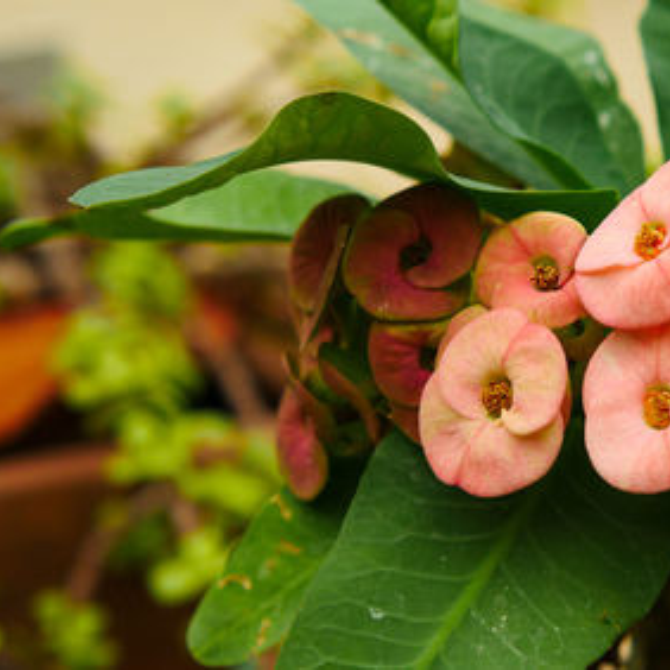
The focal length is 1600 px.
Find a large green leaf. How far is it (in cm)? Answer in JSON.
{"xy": [329, 141], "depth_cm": 28.4}
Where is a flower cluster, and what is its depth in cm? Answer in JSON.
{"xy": [557, 312], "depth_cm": 28.7}
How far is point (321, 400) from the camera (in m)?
0.318
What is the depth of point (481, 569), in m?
0.291
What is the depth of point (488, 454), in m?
0.279
